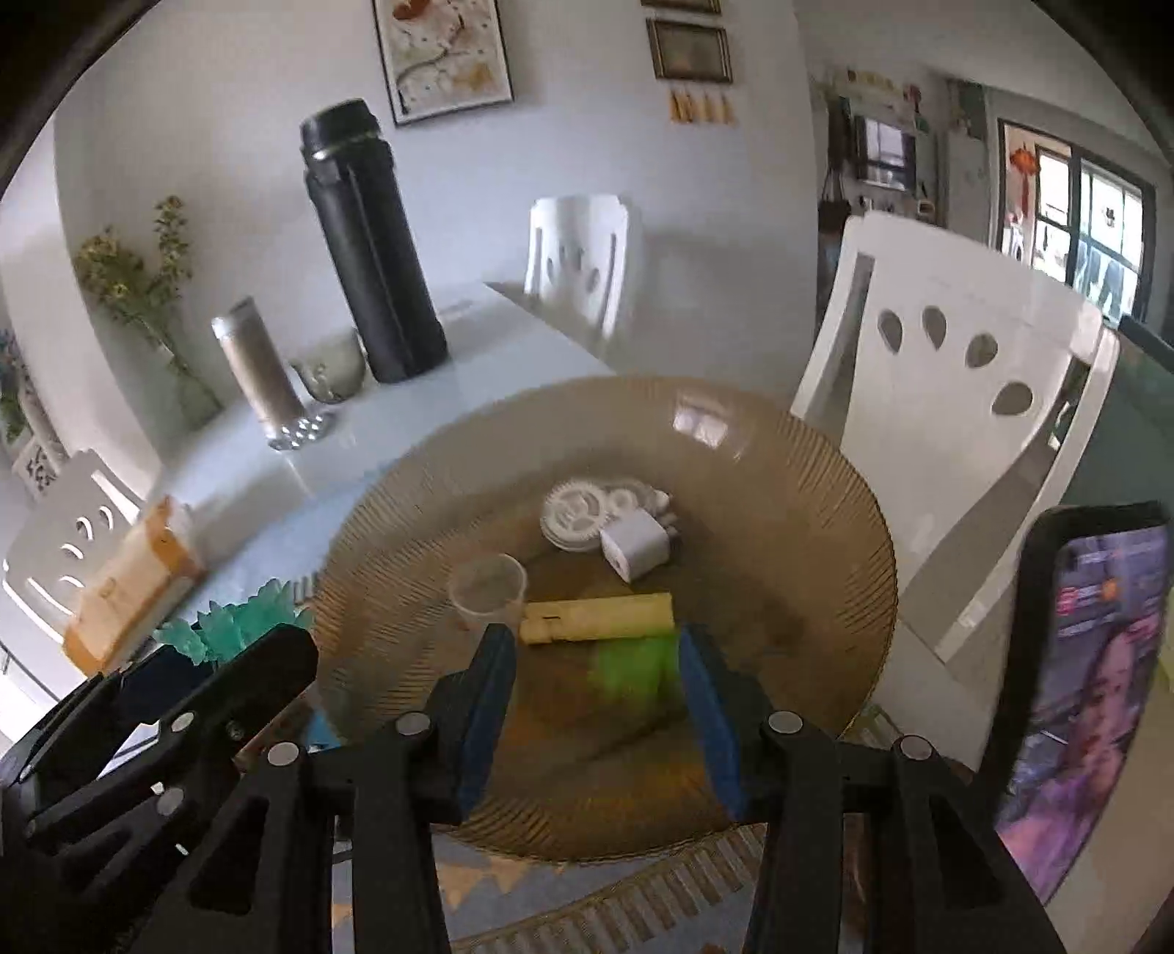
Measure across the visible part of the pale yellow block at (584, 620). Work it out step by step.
Physical span: about 8.0 cm
Opposite edges: (519, 625), (673, 614)
Span in the image = sqrt((673 - 519)^2 + (625 - 614)^2) = 154 px
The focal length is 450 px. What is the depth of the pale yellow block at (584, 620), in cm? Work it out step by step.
Depth = focal length * physical span / span in the image = 450 * 8.0 / 154 = 23.4 cm
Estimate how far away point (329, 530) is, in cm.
33.6
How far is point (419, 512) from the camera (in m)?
0.259
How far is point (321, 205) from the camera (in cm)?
35.6
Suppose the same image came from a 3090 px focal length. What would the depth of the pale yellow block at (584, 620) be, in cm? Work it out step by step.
Depth = focal length * physical span / span in the image = 3090 * 8.0 / 154 = 160.5 cm
